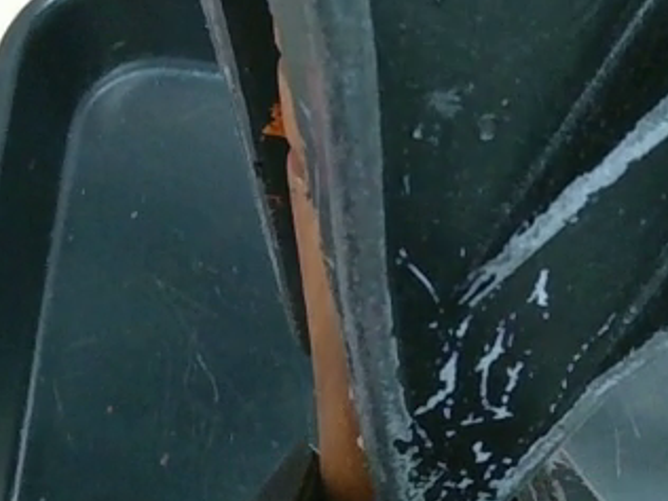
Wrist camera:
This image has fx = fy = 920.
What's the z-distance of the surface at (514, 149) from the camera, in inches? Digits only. 3.2
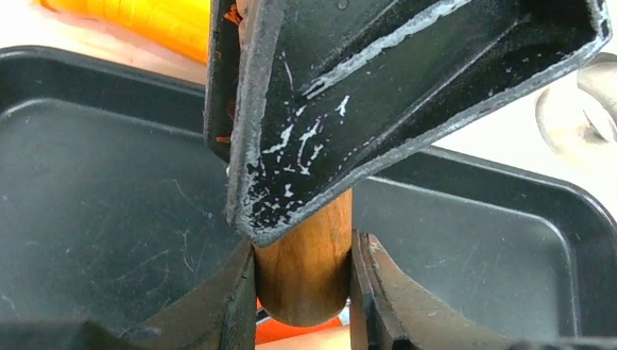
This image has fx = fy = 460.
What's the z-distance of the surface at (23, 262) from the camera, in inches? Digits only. 7.7
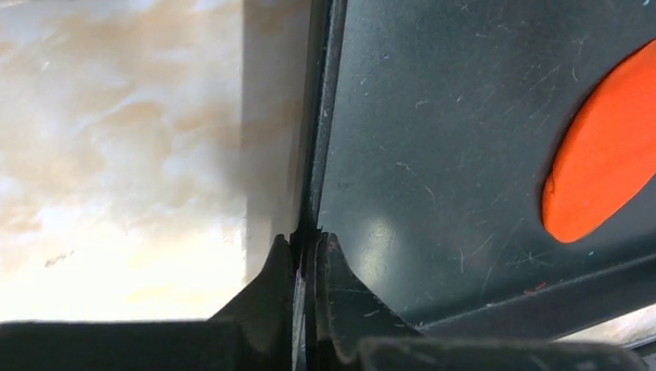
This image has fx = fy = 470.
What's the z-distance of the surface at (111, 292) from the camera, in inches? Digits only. 6.1
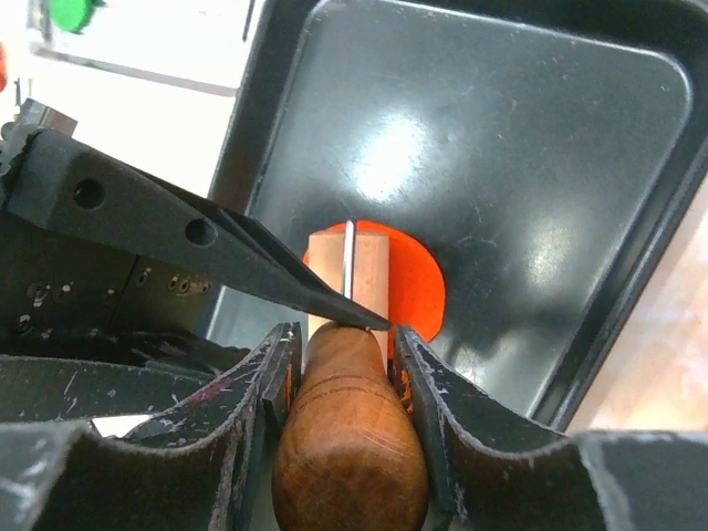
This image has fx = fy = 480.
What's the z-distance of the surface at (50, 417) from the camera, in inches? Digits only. 5.0
